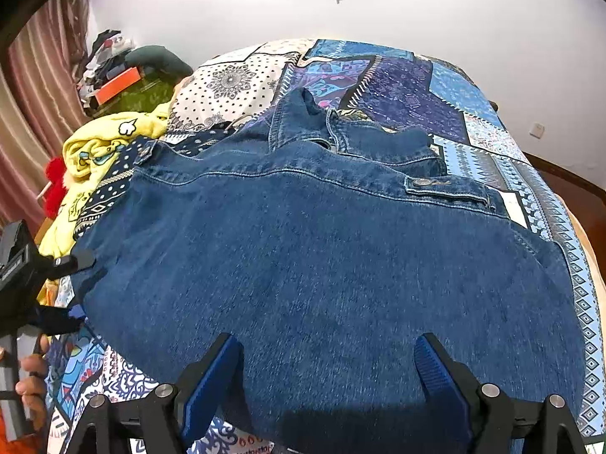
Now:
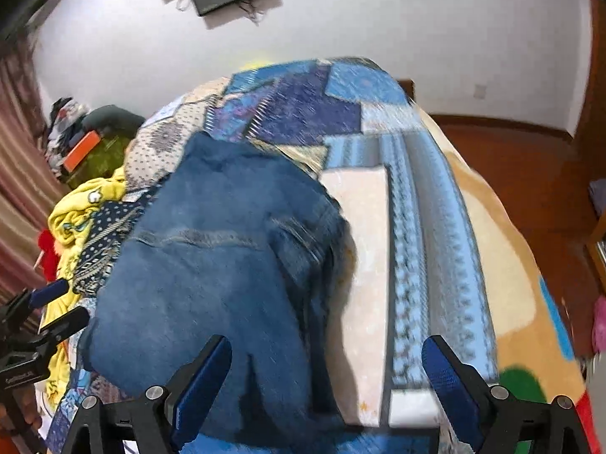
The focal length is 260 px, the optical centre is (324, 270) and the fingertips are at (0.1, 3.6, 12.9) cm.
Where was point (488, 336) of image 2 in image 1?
[605, 398]
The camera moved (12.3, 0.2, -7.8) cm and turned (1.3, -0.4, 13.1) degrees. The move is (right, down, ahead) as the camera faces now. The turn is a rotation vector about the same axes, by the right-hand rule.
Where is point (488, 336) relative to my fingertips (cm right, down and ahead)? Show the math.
Match in image 1: (605, 398)
Lens distortion: too large to triangulate
Depth ≈ 16.5 cm
Right of the camera ≈ 12.5 cm
Down from the camera ≈ 5.1 cm
From the fingertips = (right, down, depth) - fingertips = (12.5, 5.1, 16.5) - (0.1, 3.6, 12.9) = (12.4, 1.5, 3.6) cm
Between the fingers? no
